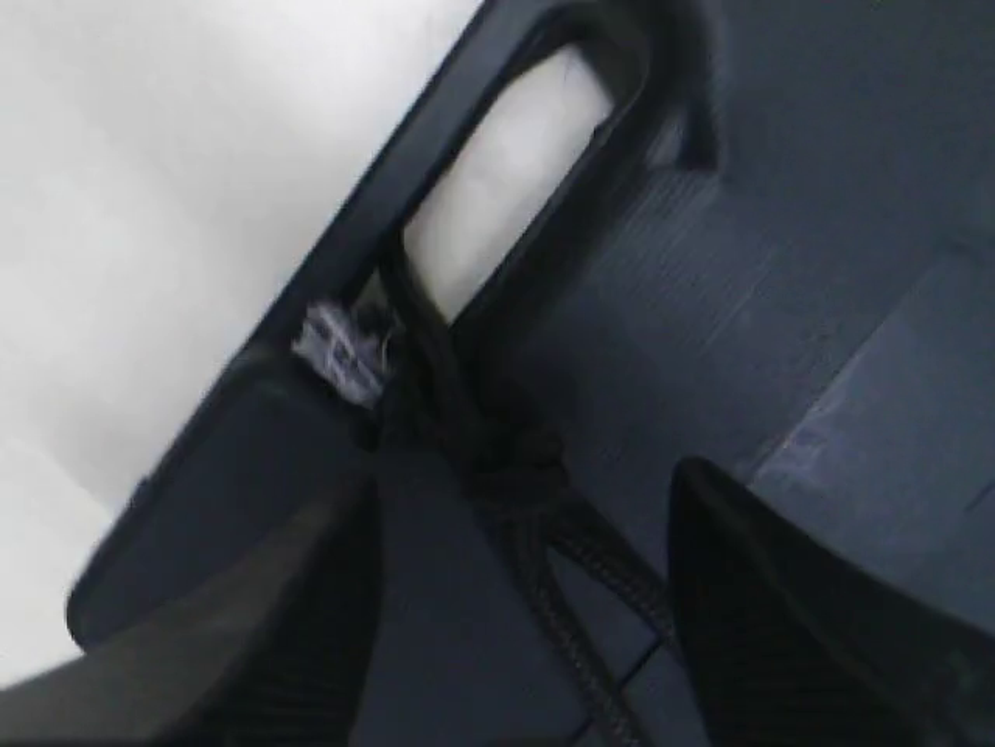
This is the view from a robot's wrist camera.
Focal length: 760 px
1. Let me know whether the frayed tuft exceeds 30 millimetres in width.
Nope.
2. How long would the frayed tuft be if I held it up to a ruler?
The true length of the frayed tuft, not its pixel size, is 22 millimetres.
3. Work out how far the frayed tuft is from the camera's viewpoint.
In camera coordinates, the frayed tuft has a depth of 159 millimetres.
